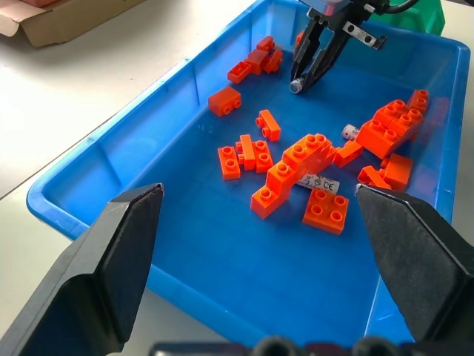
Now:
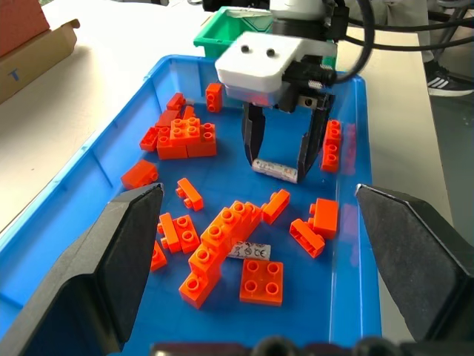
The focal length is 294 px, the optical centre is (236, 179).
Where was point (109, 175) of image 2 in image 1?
[199, 94]
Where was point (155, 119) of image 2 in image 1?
[245, 55]
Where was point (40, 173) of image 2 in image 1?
[134, 84]
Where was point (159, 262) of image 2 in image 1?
[234, 174]
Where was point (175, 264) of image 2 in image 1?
[245, 180]
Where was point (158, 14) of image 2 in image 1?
out of view
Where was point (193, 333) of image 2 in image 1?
[256, 237]
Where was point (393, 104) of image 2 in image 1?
out of view
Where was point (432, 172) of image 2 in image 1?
out of view
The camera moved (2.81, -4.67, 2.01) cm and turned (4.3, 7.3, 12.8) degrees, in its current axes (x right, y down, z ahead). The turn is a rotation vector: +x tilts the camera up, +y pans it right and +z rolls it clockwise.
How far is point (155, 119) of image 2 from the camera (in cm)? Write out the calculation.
In image 1: (245, 55)
Lens distortion: small
Without the rotation = (245, 55) rotated by (-4.3, -7.3, -12.8) degrees = (183, 84)
Shift in y = 84 - 119 = -35 px
Pixels from centre = 84 - 179 = -95 px
Depth = (focal length * move down - pixels from centre * move ahead) / shift = (294 * (-4.67) - (-95) * 2.01) / (-35) = (-1372.98 - (-190.95)) / (-35) = -1182.03 / (-35) = 33.8 cm
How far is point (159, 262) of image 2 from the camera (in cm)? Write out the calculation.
In image 1: (234, 174)
Lens distortion: small
Without the rotation = (234, 174) rotated by (-4.3, -7.3, -12.8) degrees = (198, 201)
Shift in y = 201 - 262 = -61 px
Pixels from centre = 201 - 179 = 22 px
Depth = (focal length * move down - pixels from centre * move ahead) / shift = (294 * (-4.67) - 22 * 2.01) / (-61) = (-1372.98 - 44.22) / (-61) = -1417.2 / (-61) = 23.2 cm
